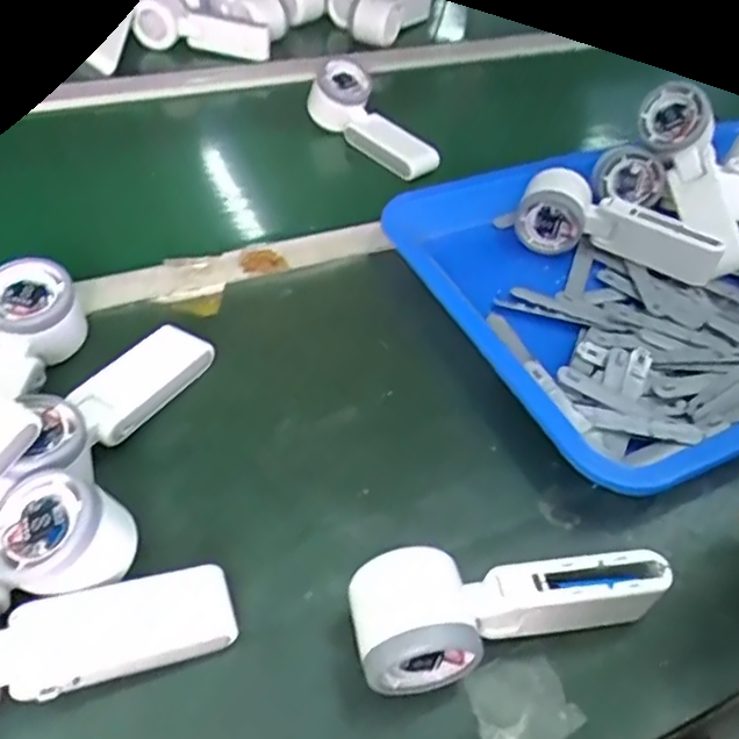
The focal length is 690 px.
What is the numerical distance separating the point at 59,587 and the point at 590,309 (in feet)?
1.39

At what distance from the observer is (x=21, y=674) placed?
1.048 feet

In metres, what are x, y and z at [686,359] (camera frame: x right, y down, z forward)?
(0.232, -0.007, 0.504)

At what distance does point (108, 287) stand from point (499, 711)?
41.2cm

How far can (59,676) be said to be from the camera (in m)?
0.32

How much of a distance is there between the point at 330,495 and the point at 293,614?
8.4 cm

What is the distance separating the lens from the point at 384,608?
0.34 meters

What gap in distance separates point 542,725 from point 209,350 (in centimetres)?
31.2

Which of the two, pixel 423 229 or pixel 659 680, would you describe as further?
pixel 423 229

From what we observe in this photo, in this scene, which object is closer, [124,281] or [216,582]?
[216,582]

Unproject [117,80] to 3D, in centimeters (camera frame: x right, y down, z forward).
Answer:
(-33.4, -38.4, 91.4)

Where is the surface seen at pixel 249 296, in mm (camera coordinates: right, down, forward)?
(-95, -57, 542)

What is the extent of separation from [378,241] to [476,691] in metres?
0.39

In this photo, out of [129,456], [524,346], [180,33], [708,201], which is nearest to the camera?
[129,456]

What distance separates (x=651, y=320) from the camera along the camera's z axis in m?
0.53

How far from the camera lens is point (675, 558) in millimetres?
410

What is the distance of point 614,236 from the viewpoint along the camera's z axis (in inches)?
22.90

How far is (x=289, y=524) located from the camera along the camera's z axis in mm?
420

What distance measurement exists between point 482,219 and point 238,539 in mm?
363

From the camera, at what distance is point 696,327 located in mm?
525

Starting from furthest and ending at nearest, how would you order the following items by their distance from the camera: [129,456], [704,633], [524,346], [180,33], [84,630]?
[180,33] > [524,346] > [129,456] > [704,633] > [84,630]

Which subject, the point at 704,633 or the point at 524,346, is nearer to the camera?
the point at 704,633

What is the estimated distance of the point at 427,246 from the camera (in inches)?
22.55
